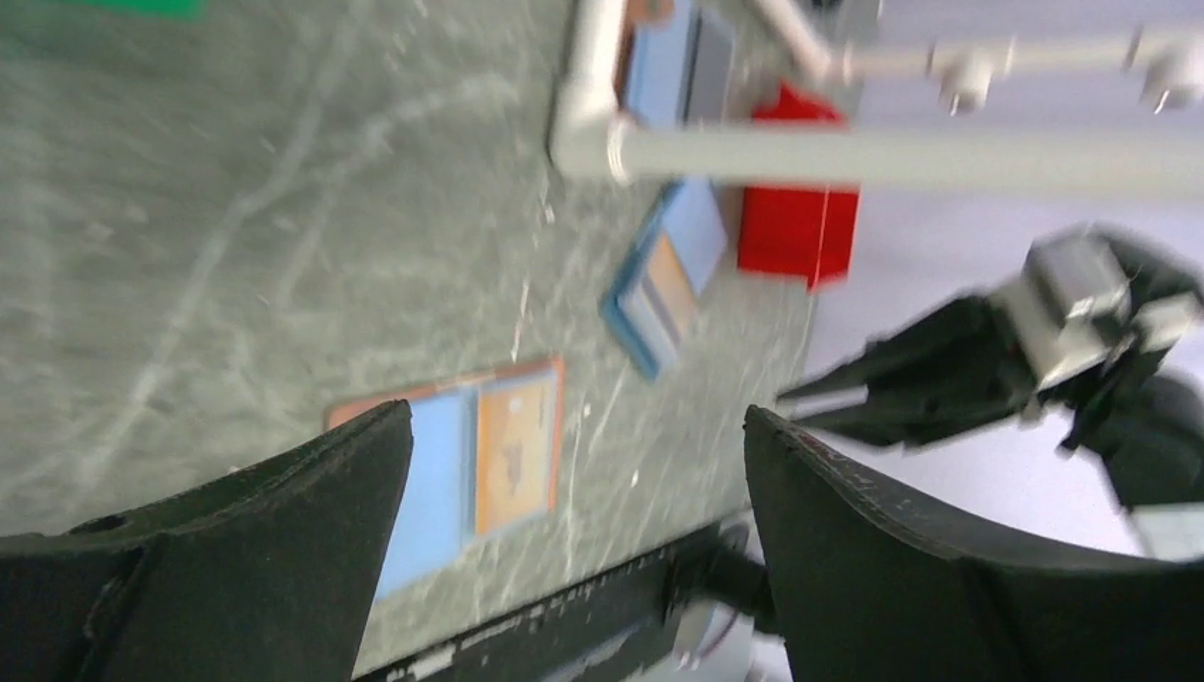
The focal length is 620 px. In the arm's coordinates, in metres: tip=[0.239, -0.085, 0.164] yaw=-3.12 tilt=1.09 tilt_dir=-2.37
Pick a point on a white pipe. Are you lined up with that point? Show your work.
White pipe: pixel (1109, 164)
Where the gripper would land if it went straight down: (258, 332)
Gap right in the picture ≈ 0.174 m
Gap up in the picture ≈ 0.064 m
Picture right, in the arm's axes = (cos(yaw), sin(yaw)) = (cos(-3.12), sin(-3.12)) = (-1.000, -0.022)
Picture up, in the arm's axes = (-sin(yaw), cos(yaw)) = (0.022, -1.000)
Move = gap right × picture right + gap up × picture up = 0.174 × (-1.000, -0.022) + 0.064 × (0.022, -1.000) = (-0.173, -0.068) m
Goal = tip + move = (0.239, -0.085) + (-0.173, -0.068) = (0.066, -0.153) m
Length of the move = √((-0.173)² + (-0.068)²) = 0.186 m
Lined up (within 0.02 m)? 0.186 ≥ 0.02, so no
